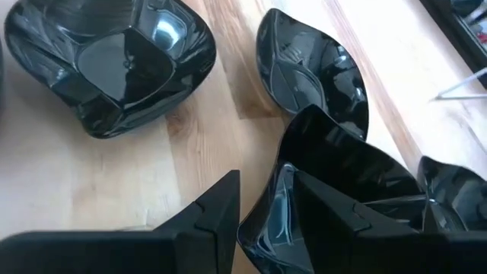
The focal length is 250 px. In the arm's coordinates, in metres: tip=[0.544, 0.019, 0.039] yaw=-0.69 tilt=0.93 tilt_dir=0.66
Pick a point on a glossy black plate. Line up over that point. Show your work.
Glossy black plate: at (120, 53)
Spot straight below the gripper: (248, 199)
Offset right in the image ≈ -0.073 m
Offset up in the image ≈ 0.055 m
Image right, in the arm's axes = (cos(yaw), sin(yaw)) = (cos(-0.69), sin(-0.69)) = (0.771, -0.637)
Image up, in the arm's axes = (-sin(yaw), cos(yaw)) = (0.637, 0.771)
Move = offset right · image right + offset up · image up = -0.073 · (0.771, -0.637) + 0.055 · (0.637, 0.771) = (-0.021, 0.089) m
New position = tip + move = (0.544, 0.019) + (-0.021, 0.089) = (0.523, 0.108) m
Distance to move = √((-0.021)² + 0.089²) = 0.091 m
Already lined up (within 0.02 m)? 0.091 ≥ 0.02, so no
